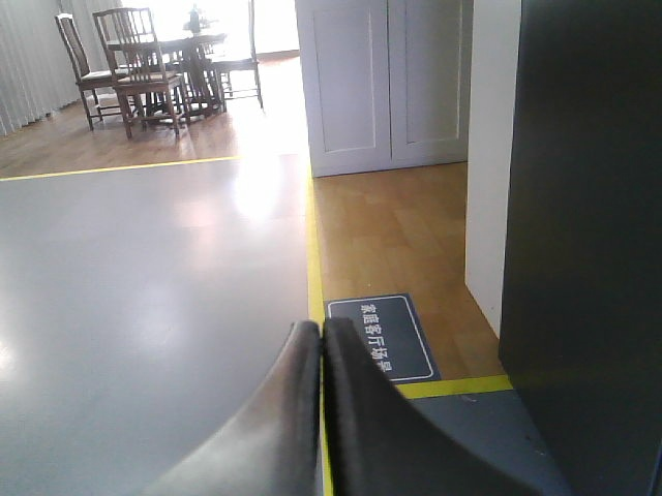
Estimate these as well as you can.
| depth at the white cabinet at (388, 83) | 280.1 centimeters |
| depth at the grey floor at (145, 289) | 202.2 centimeters |
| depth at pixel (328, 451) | 11.0 centimeters |
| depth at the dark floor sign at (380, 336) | 159.2 centimeters |
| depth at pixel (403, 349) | 152.1 centimeters |
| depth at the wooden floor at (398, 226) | 229.5 centimeters |
